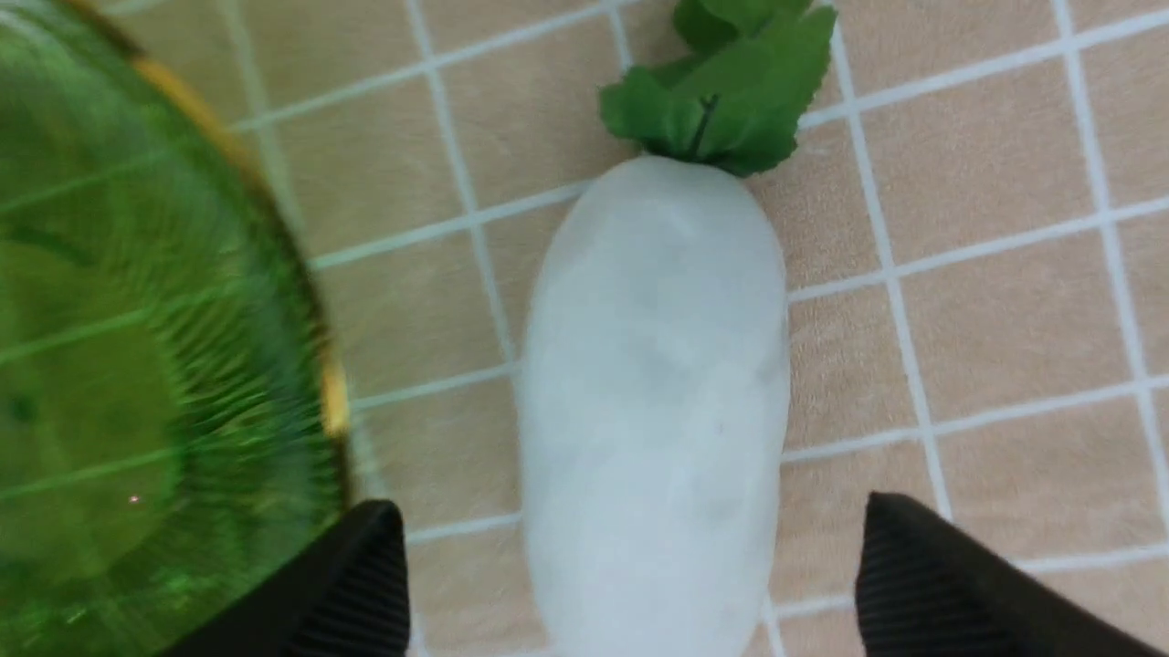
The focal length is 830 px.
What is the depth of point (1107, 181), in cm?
17.3
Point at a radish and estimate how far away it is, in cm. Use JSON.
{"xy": [655, 370], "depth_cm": 14.5}
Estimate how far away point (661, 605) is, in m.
0.15
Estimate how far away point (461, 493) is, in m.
0.21
